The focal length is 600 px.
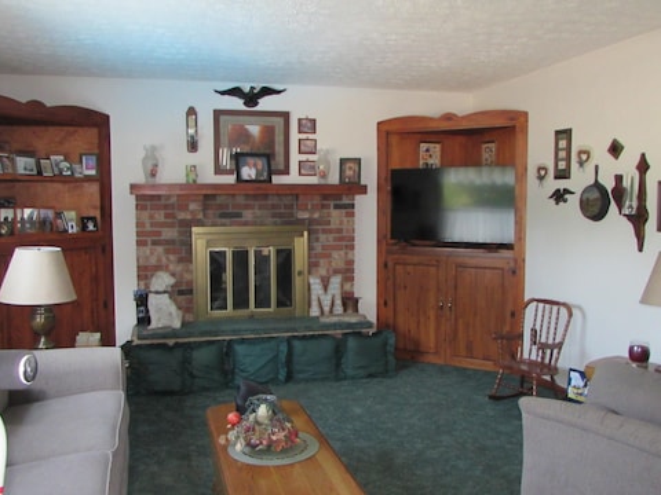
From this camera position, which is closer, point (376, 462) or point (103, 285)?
point (376, 462)

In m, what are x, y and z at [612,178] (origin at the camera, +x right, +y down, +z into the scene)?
(1.90, -0.47, 4.08)

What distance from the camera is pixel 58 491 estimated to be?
1.99m

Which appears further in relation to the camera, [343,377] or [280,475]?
[343,377]

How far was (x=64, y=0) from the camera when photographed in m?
2.94

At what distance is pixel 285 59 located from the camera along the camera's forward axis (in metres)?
4.25

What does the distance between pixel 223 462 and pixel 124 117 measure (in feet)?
11.4

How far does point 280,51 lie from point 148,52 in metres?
0.89

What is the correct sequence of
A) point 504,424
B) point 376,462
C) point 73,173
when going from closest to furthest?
point 376,462, point 504,424, point 73,173

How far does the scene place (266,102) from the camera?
5170 millimetres

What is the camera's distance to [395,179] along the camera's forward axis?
5.38 meters

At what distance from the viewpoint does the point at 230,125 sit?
5102 millimetres

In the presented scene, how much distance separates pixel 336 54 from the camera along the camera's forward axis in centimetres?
410

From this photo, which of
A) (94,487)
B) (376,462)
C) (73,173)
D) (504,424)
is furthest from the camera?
(73,173)

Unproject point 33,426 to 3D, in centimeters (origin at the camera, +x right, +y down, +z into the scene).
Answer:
(-124, 75, 248)

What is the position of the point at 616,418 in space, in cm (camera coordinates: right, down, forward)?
(107, 64, 227)

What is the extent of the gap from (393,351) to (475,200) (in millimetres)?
1445

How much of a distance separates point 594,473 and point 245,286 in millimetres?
3364

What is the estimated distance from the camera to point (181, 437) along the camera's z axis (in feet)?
11.8

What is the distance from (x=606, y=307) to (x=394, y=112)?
2.45 metres

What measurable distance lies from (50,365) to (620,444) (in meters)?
2.54

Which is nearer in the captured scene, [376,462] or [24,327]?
[376,462]

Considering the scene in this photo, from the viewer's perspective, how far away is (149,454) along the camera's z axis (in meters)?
3.34
